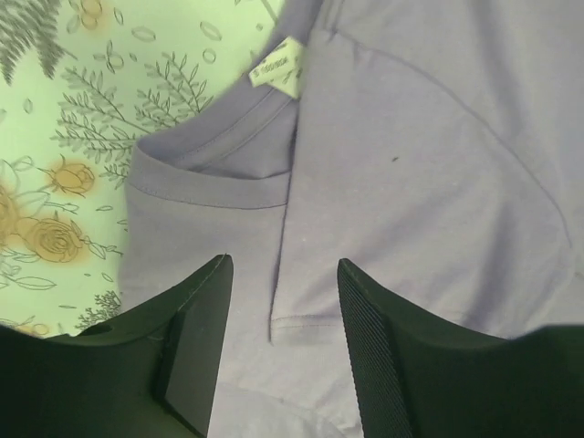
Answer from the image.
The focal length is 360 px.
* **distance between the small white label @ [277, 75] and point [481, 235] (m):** 0.172
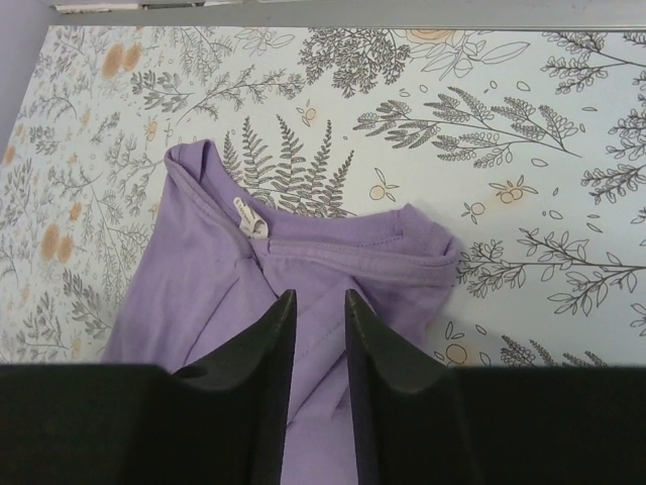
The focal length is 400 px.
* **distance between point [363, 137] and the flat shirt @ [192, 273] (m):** 0.147
